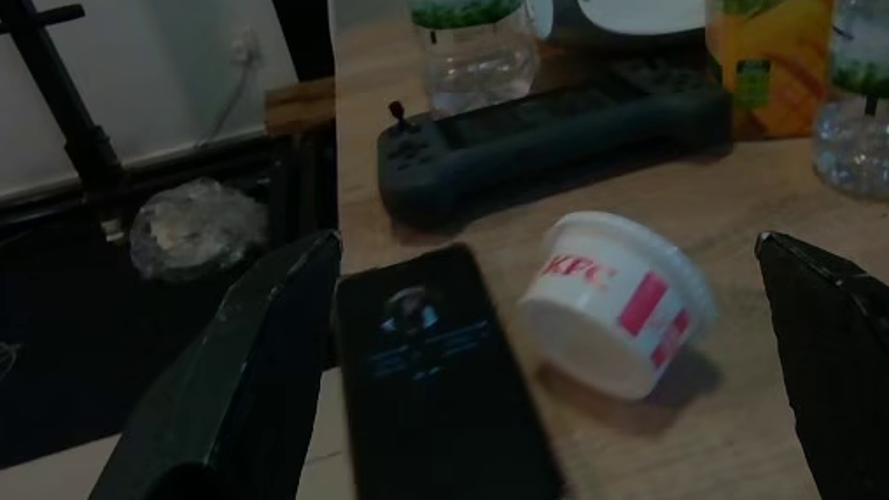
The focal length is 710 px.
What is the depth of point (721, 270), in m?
0.32
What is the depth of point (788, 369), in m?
0.10
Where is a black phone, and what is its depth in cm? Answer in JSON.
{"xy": [445, 394], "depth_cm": 26.7}
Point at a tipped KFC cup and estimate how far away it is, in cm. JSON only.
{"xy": [620, 301], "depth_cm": 23.8}
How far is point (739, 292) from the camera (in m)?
0.31
